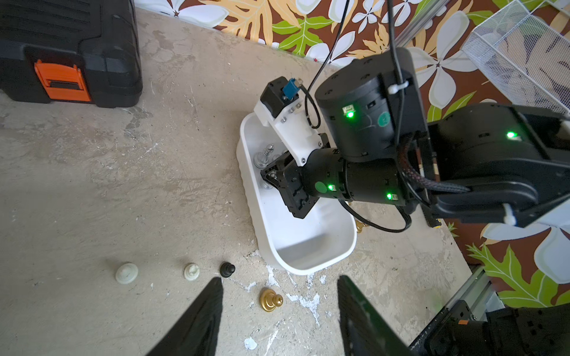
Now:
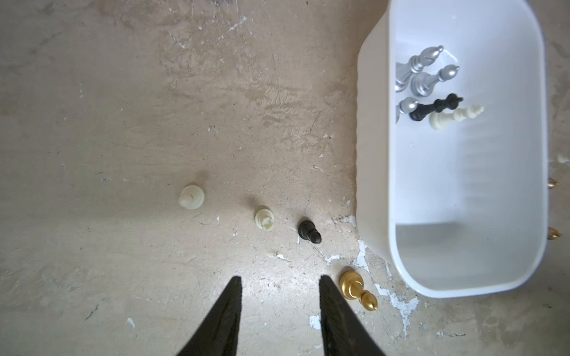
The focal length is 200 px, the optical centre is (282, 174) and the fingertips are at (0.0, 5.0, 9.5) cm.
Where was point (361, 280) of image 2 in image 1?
[274, 292]
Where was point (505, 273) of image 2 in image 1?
[346, 247]
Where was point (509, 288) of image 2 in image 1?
[349, 254]
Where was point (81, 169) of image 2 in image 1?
[10, 281]
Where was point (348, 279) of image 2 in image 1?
[264, 295]
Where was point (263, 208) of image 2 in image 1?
[189, 264]
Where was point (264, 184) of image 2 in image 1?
[187, 247]
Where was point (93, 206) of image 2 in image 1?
[21, 312]
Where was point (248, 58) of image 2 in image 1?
[162, 166]
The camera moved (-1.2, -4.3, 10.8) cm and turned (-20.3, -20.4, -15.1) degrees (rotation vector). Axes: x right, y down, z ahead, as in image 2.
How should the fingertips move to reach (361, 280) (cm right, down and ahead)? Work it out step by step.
In image 1: (274, 292)
Lens distortion: small
Corrected for the turn = (274, 292) rotated by (20.3, 20.4, 15.1) degrees = (324, 216)
Shift in y = 216 − 280 = -64 px
Pixels from centre = 216 − 174 = 42 px
Depth = (focal length × move down − pixels from centre × move ahead) ÷ shift = (200 × (-4.3) − 42 × 10.8) ÷ (-64) = (-860 − 453.6) ÷ (-64) = -1313.6 ÷ (-64) = 20.5 cm
Right of the camera ≈ 8.1 cm
Down from the camera ≈ 10.2 cm
Offset = (right, down, depth) − fingertips = (8.1, 10.2, 20.5) − (0.0, 5.0, 9.5) = (8.1, 5.2, 11.0) cm
Between the fingers? no
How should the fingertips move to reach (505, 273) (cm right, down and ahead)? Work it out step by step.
In image 1: (346, 247)
Lens distortion: small
Corrected for the turn = (346, 247) rotated by (20.3, 20.4, 15.1) degrees = (413, 204)
Shift in x = 413 − 505 = -92 px
Pixels from centre = 413 − 282 = 131 px
Depth = (focal length × move right − pixels from centre × move ahead) ÷ shift = (200 × (-1.2) − 131 × 10.8) ÷ (-92) = (-240 − 1414.8) ÷ (-92) = -1654.8 ÷ (-92) = 18.0 cm
Right of the camera ≈ 20.1 cm
Down from the camera ≈ 8.3 cm
Offset = (right, down, depth) − fingertips = (20.1, 8.3, 18.0) − (0.0, 5.0, 9.5) = (20.1, 3.3, 8.5) cm
Between the fingers? no
